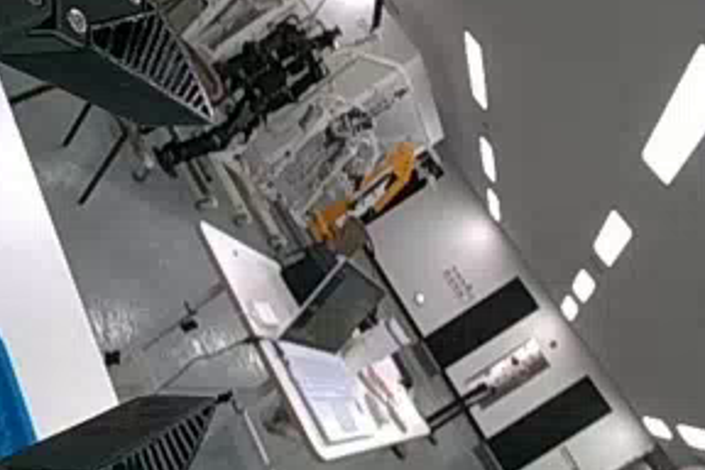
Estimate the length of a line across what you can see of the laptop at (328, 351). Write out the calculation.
Physical span ≈ 34.1 cm
Edge pixels: (324, 434), (333, 268)
Apparent span = √((333 − 324)² + (434 − 268)²) = 166 px
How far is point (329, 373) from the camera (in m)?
1.304
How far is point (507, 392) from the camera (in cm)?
828.8
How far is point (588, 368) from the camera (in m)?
8.402
